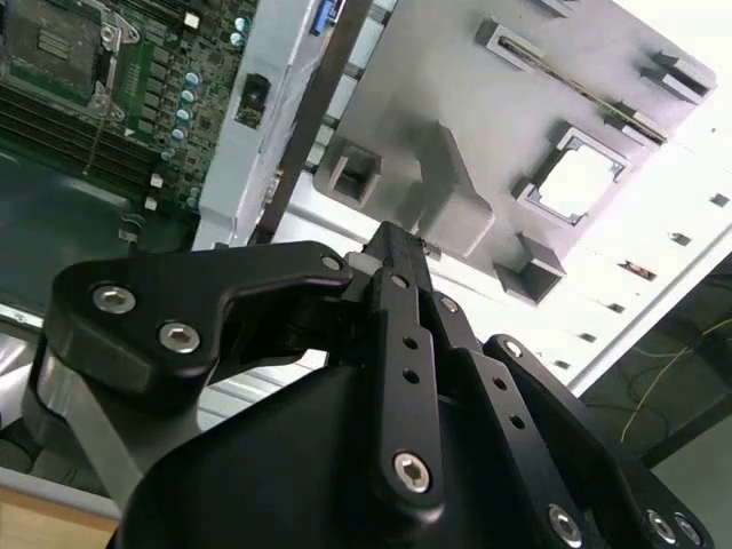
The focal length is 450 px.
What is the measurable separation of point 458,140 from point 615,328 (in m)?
0.247

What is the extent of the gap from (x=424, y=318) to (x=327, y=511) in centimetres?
6.8

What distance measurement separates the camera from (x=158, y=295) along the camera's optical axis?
0.077 meters

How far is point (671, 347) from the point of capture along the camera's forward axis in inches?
57.13

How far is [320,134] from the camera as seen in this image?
34.3 centimetres

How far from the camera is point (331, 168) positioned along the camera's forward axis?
1.151ft

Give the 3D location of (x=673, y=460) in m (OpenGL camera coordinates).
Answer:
(1.189, -0.725, -1.722)

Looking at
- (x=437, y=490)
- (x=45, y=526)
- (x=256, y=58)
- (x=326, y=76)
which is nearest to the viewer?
(x=437, y=490)

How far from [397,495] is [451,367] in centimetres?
4.8

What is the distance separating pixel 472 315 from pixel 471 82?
20.7cm

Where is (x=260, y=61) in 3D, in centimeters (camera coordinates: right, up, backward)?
(-3.7, 7.6, -16.1)

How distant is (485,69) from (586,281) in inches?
8.28

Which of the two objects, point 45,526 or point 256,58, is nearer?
point 256,58

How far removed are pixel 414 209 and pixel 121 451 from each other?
302 mm

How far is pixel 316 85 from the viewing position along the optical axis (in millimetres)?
309

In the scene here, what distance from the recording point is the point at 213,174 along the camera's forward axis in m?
0.184

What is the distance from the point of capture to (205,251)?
0.093 m

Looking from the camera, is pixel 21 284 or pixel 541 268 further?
pixel 541 268

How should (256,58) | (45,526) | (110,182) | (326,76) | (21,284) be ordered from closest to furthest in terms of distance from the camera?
(256,58), (21,284), (326,76), (110,182), (45,526)

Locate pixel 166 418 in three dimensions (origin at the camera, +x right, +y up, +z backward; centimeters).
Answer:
(-3.1, -2.3, -7.0)

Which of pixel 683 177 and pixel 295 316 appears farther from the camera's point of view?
pixel 683 177

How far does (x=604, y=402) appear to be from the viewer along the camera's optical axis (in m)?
1.590

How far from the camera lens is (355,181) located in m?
0.341
